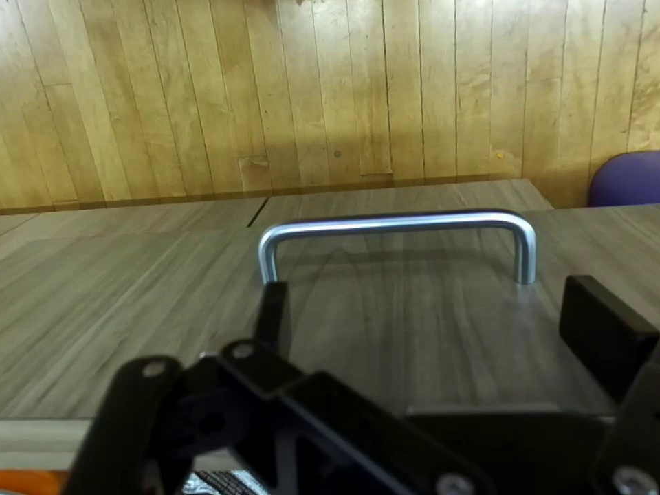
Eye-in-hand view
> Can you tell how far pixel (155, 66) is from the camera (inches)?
35.2 in
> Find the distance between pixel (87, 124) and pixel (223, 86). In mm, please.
283 mm
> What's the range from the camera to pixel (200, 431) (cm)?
10.6 cm
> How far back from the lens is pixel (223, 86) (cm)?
89.4 cm
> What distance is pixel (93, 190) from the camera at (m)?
1.007 m
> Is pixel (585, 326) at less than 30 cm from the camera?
yes
